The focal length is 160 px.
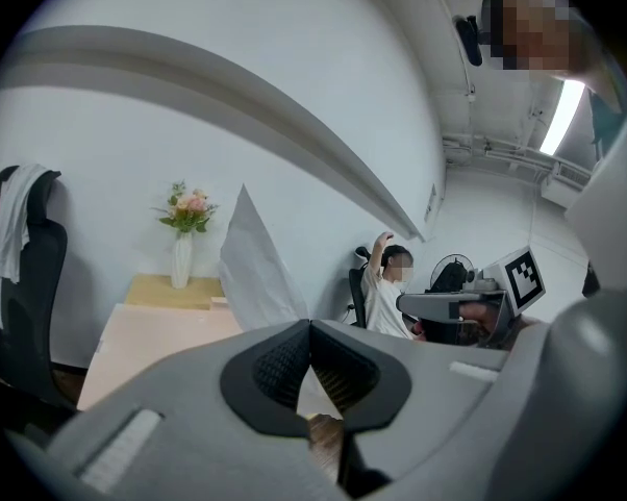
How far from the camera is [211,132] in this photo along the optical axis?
0.415 metres

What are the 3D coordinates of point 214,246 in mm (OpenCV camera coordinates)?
(-407, -15, 576)

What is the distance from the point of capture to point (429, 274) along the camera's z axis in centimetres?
240.3

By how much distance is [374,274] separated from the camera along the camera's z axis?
3.388ft

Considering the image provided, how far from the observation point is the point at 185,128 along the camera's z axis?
35.4 cm

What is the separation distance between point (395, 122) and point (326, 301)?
57.27 inches

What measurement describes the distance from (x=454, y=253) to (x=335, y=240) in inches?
99.29

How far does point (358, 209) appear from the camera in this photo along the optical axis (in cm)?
111.3

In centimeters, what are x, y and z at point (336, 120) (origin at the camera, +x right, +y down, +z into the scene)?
(10.2, -55.4, 54.5)

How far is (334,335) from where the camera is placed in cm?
8.3

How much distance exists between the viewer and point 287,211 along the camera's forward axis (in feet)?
2.448

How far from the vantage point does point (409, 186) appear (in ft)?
4.107

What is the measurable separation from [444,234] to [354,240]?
7.540 ft

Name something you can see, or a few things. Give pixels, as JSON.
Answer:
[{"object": "sheet", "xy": [256, 272]}]

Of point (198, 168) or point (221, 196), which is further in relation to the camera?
point (221, 196)

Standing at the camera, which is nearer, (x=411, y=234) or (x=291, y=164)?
(x=291, y=164)

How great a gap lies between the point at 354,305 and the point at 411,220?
118.0cm
